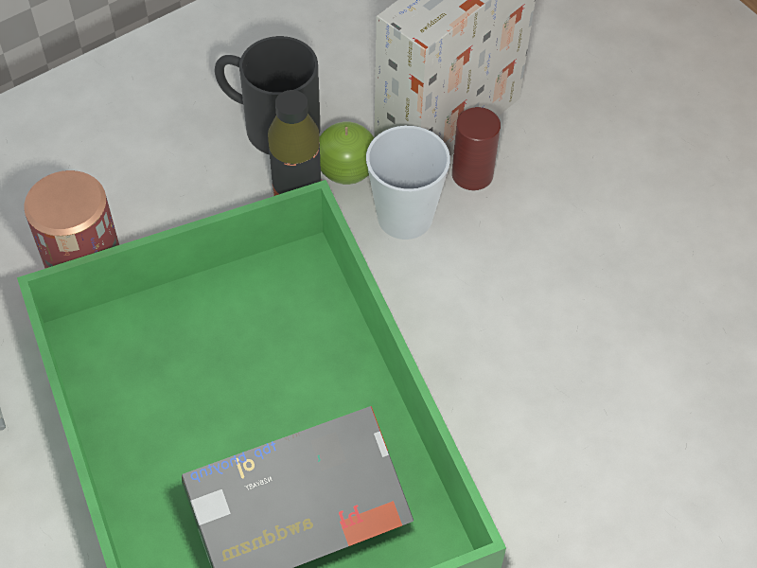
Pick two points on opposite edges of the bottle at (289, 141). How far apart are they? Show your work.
Actual size: about 4.7 cm
Edges: (269, 144), (319, 139)
Size in pixels = sqrt((319 - 269)^2 + (144 - 139)^2) = 50 px
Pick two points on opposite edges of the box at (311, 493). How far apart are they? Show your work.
Actual size: about 16.6 cm
Edges: (200, 534), (392, 464)
Size in pixels = sqrt((392 - 200)^2 + (534 - 464)^2) = 204 px
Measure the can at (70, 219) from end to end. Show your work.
Actual size: about 8.1 cm
Edges: (55, 172), (82, 256)
Size in pixels = sqrt((82 - 55)^2 + (256 - 172)^2) = 88 px
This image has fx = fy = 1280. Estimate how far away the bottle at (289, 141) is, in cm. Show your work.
Distance = focal length * actual size / size in pixels = 1280 * 4.7 / 50 = 120.3 cm
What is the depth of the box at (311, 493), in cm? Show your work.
Distance = focal length * actual size / size in pixels = 1280 * 16.6 / 204 = 104.2 cm
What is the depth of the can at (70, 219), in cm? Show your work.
Distance = focal length * actual size / size in pixels = 1280 * 8.1 / 88 = 117.8 cm
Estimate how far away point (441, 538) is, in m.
1.102
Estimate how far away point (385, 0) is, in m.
1.459
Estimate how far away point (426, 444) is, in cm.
114.1
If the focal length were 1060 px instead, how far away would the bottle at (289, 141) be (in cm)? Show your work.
Distance = focal length * actual size / size in pixels = 1060 * 4.7 / 50 = 99.6 cm
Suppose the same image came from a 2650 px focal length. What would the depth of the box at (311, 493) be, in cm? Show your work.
Distance = focal length * actual size / size in pixels = 2650 * 16.6 / 204 = 215.6 cm
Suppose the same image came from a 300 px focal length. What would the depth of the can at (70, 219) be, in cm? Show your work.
Distance = focal length * actual size / size in pixels = 300 * 8.1 / 88 = 27.6 cm
